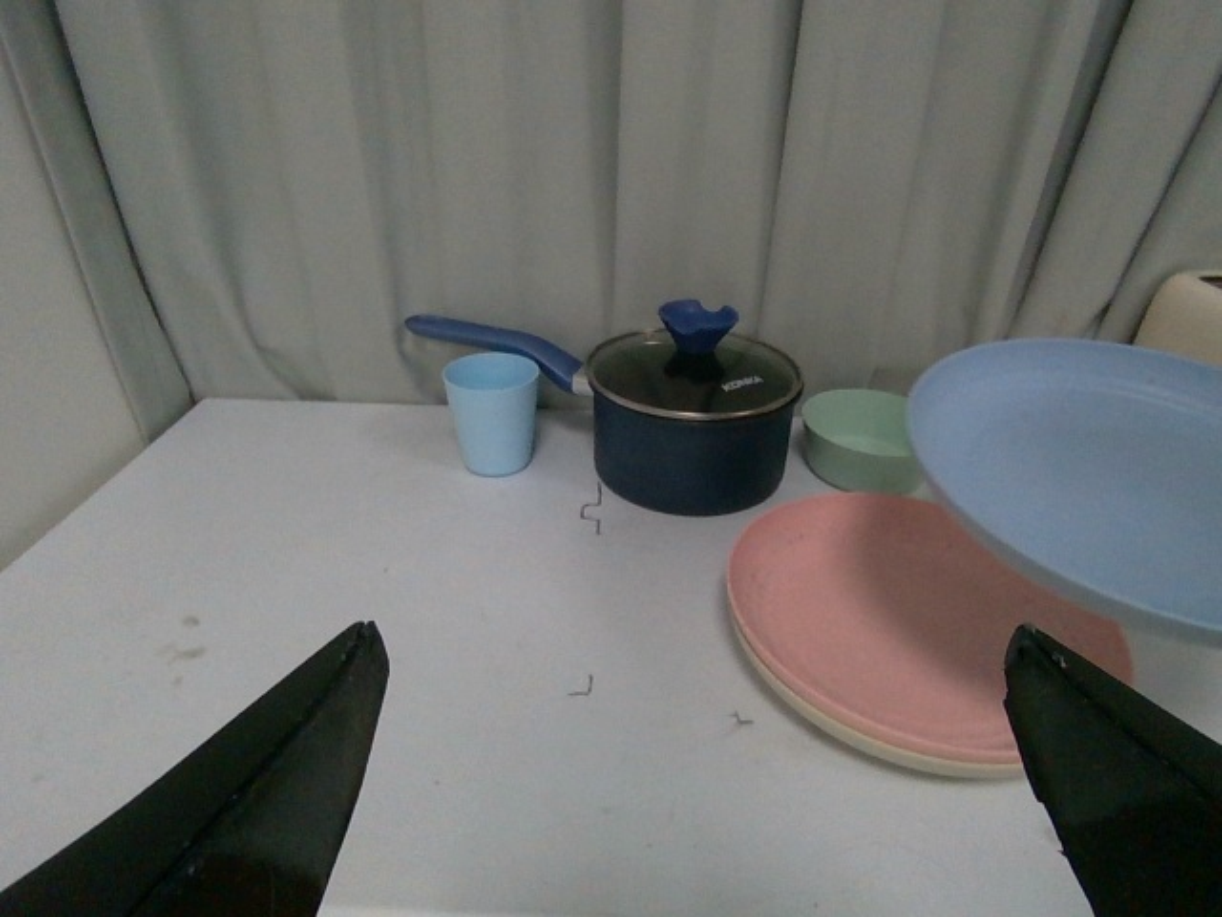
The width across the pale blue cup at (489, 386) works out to 0.064 meters.
